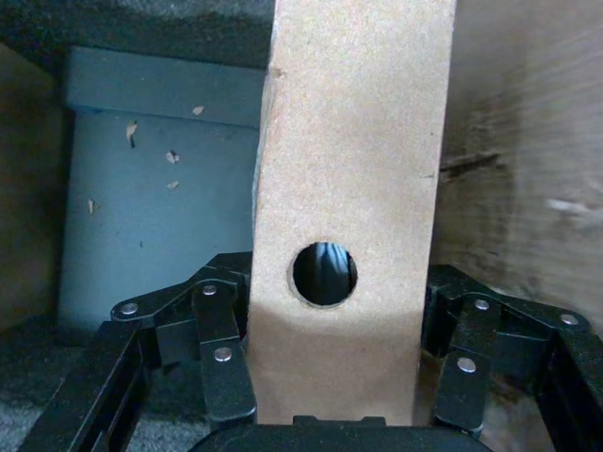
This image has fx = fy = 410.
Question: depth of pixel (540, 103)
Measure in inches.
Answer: 5.2in

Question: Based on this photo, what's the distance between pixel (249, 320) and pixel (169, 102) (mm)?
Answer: 196mm

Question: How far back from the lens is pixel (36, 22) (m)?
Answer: 0.226m

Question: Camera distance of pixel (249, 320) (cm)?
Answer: 12.0cm

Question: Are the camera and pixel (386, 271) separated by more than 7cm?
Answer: yes

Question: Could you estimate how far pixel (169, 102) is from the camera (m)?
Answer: 0.267m

